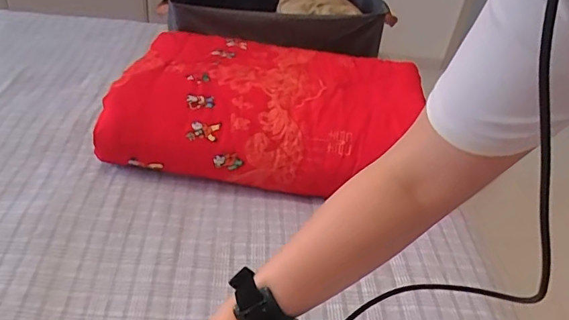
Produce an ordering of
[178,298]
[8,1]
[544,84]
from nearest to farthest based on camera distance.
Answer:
1. [544,84]
2. [178,298]
3. [8,1]

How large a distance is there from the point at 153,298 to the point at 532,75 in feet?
1.697

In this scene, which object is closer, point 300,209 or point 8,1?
point 300,209

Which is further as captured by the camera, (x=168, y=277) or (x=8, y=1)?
(x=8, y=1)

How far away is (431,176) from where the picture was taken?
36.1 centimetres

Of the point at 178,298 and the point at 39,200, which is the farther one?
the point at 39,200

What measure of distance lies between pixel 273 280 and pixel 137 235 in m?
0.363

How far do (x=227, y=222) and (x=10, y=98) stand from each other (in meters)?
0.576

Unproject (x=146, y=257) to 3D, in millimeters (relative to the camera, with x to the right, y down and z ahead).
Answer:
(-197, 140, 664)

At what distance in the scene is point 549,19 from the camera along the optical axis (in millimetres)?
242

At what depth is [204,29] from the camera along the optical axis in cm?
105.1

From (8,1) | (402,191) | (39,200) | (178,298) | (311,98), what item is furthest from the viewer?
(8,1)

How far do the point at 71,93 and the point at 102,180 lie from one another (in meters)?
0.339

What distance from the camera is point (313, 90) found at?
2.737 feet

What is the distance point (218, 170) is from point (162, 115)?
0.417ft

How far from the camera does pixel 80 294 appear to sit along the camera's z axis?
23.94 inches

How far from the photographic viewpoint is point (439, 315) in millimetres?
627

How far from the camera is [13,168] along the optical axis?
0.783m

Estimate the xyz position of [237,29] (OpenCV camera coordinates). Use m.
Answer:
(-0.105, -0.288, 1.048)

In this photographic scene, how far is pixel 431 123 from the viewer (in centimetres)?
33.8

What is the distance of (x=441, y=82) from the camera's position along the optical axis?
0.343 metres

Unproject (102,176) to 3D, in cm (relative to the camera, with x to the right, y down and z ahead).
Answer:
(-30.9, 2.9, 79.4)

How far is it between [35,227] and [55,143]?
22.8 centimetres
